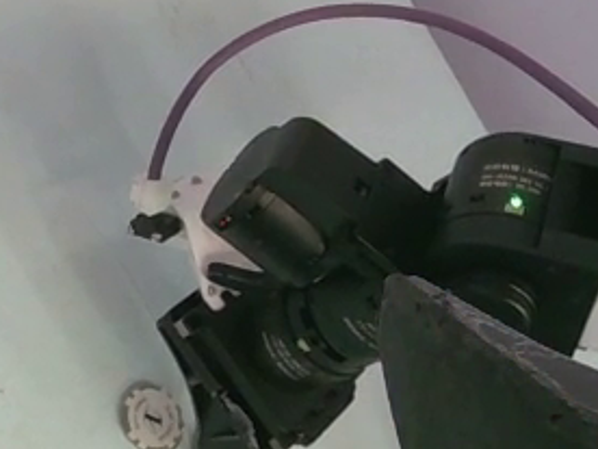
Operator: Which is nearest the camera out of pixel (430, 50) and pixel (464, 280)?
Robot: Weighing pixel (430, 50) against pixel (464, 280) for camera distance, the nearer is pixel (464, 280).
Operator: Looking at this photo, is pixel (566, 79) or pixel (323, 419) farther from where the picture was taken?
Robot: Of pixel (566, 79) and pixel (323, 419), the one with the larger depth is pixel (566, 79).
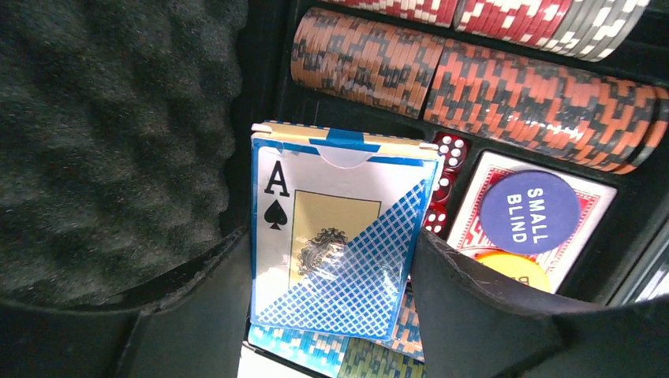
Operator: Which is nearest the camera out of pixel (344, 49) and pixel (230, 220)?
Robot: Weighing pixel (344, 49) against pixel (230, 220) for camera distance, the nearer is pixel (344, 49).
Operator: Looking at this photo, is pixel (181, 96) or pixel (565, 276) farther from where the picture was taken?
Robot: Of pixel (181, 96) and pixel (565, 276), the one with the larger depth is pixel (565, 276).
